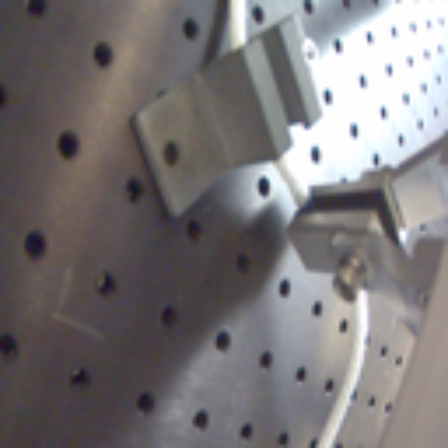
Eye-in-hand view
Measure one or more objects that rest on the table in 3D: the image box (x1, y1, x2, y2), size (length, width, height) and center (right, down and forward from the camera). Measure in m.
1. gray metal bracket: [133, 14, 322, 217]; [0.056, 0.029, 0.028]; [0.003, -0.027, 0.120] m

